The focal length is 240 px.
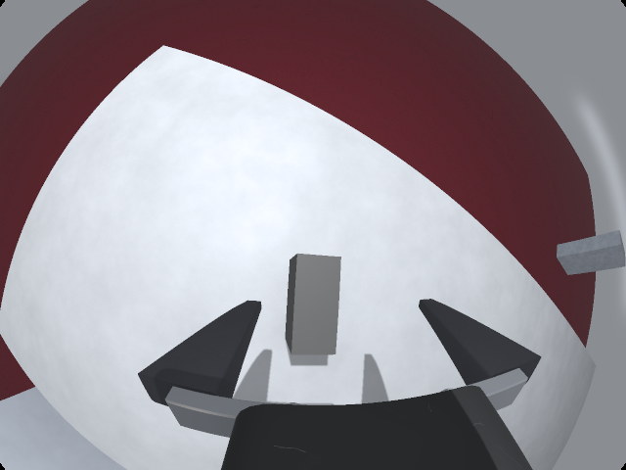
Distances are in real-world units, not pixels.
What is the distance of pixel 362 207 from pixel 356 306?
98mm

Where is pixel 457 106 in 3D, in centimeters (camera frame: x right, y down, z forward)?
(118.9, -106.0, 154.0)

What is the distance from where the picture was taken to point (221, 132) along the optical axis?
22.3 centimetres

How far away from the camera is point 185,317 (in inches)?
7.26

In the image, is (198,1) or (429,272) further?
(198,1)

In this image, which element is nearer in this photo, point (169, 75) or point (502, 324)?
point (169, 75)

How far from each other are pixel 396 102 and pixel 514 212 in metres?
1.287

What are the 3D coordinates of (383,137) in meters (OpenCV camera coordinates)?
(0.413, -0.567, 1.284)

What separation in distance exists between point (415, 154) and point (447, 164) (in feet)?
0.873

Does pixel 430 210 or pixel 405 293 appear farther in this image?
pixel 430 210

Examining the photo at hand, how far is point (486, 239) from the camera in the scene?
270mm

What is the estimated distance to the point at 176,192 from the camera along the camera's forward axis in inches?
7.99

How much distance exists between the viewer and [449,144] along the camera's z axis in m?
1.406

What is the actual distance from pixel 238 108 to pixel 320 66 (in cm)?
145.7

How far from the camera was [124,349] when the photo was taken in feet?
0.536

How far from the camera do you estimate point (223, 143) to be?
221 mm

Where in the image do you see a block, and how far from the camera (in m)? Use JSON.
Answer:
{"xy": [313, 305], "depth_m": 0.161}

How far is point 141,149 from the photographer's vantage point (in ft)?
0.662
